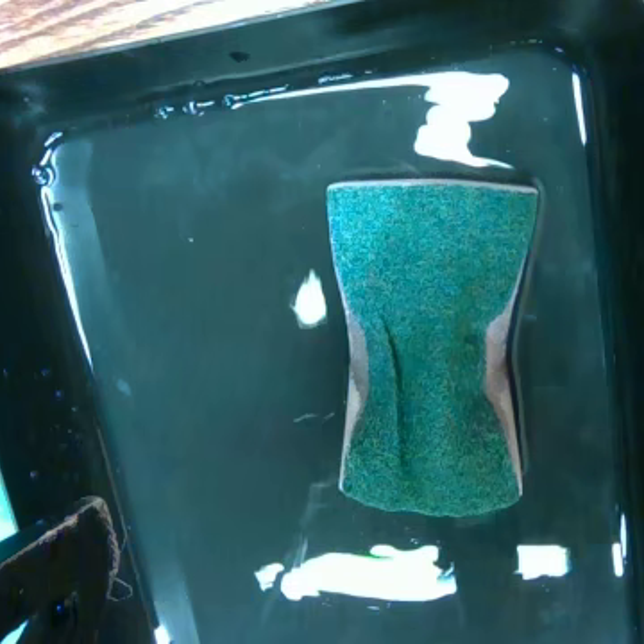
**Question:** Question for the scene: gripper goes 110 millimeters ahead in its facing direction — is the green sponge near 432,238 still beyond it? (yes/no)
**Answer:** no

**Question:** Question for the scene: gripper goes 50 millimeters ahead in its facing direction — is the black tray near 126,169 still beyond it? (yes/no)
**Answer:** yes

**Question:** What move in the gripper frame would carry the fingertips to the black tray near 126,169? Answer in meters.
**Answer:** left by 0.083 meters; up by 0.039 meters; forward by 0.112 meters

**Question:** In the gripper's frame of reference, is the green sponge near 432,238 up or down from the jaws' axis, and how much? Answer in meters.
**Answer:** up by 0.028 meters

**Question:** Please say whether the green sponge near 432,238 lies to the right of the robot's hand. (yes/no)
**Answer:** yes

